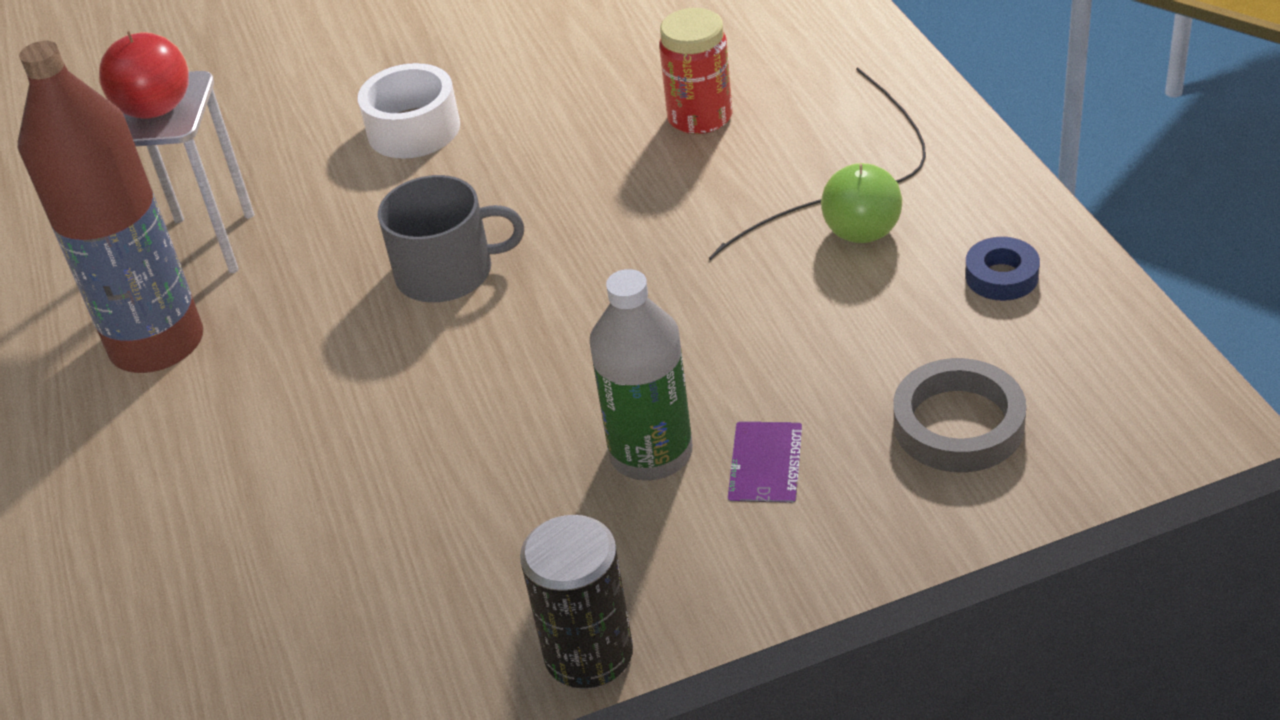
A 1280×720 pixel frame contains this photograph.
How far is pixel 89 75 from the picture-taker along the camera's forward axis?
6.256 ft

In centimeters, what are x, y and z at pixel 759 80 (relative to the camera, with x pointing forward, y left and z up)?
(176.9, -12.2, 28.5)

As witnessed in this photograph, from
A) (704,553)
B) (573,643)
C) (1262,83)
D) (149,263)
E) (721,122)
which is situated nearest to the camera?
(573,643)

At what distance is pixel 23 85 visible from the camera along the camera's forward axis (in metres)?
1.906

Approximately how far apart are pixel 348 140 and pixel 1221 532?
106.2 cm

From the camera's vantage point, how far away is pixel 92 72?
1.911m

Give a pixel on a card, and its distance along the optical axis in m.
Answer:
[765, 462], 1.389 m

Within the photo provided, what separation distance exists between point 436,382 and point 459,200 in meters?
0.193

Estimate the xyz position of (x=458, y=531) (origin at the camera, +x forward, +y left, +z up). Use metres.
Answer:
(1.371, 0.143, -0.135)

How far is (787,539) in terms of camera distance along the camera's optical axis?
133.1 cm

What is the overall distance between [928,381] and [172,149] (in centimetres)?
84.3

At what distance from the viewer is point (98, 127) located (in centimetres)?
139.1

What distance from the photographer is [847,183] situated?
1532mm

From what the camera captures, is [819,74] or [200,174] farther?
[819,74]

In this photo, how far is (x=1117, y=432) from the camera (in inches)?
54.12

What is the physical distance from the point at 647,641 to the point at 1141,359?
482 mm

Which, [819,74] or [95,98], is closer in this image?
[95,98]

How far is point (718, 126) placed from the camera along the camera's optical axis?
1.707m
